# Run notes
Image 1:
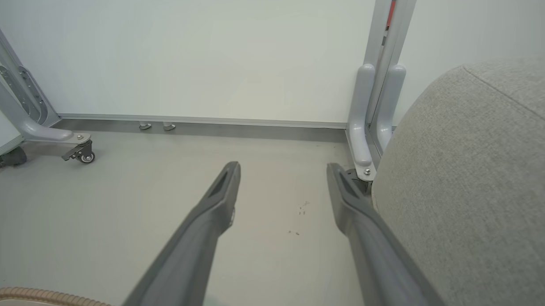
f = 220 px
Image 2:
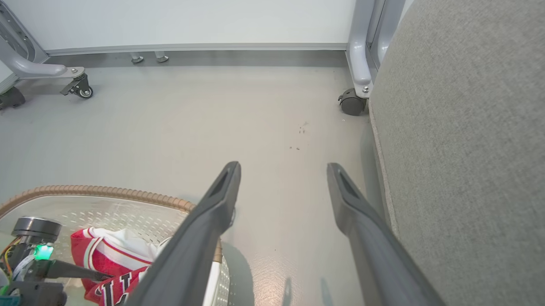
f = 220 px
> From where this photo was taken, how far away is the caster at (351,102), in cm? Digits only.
48.0
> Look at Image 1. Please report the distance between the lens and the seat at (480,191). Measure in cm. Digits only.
14.6
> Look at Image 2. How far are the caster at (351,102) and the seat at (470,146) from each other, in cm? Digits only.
35.9
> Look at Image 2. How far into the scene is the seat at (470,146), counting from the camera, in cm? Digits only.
14.1
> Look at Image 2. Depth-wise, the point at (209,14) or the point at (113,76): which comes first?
point at (209,14)
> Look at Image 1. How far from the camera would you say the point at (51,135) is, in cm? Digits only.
57.8
